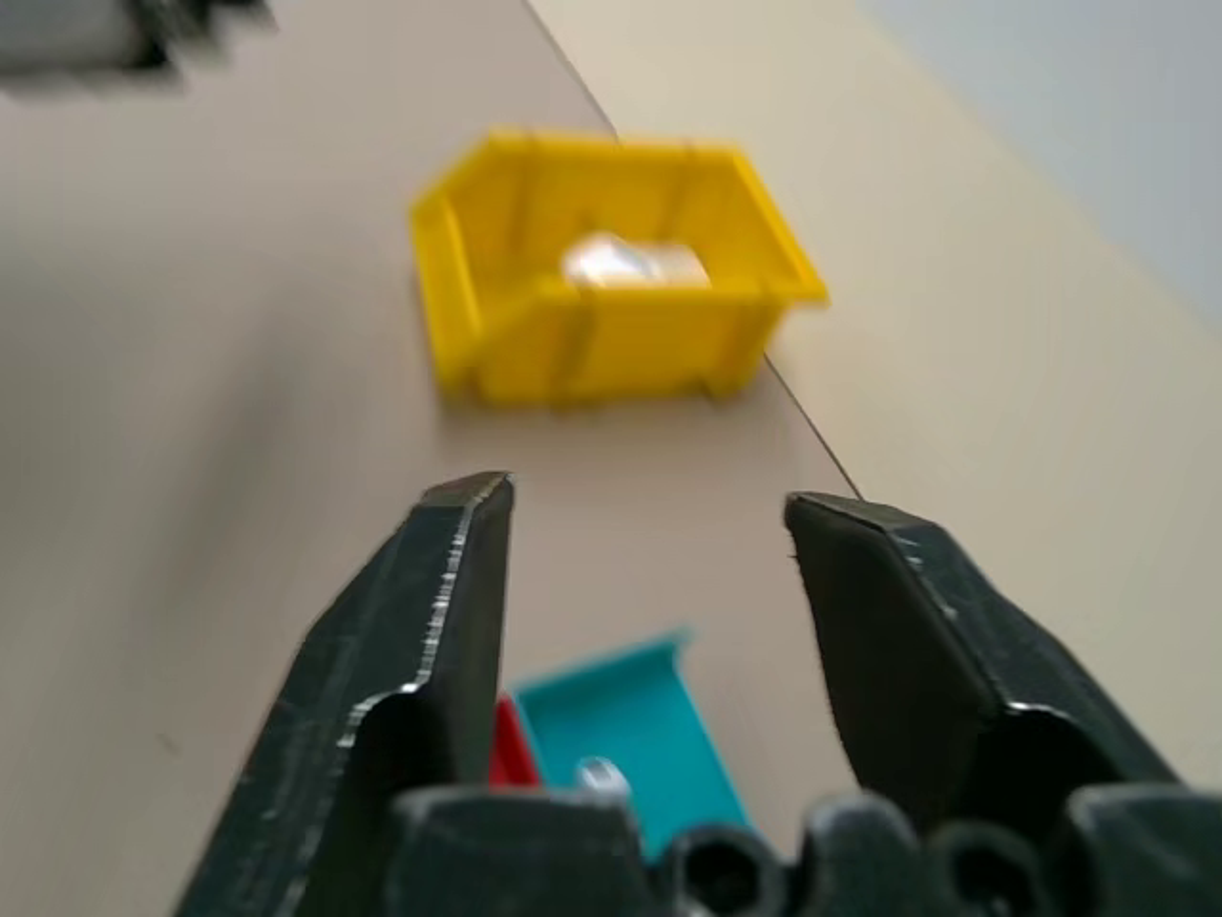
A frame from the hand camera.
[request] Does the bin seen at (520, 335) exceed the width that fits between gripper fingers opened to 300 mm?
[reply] No
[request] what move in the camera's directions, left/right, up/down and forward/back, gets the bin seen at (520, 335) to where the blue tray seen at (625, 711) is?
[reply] Right by 41 mm, down by 139 mm, back by 35 mm
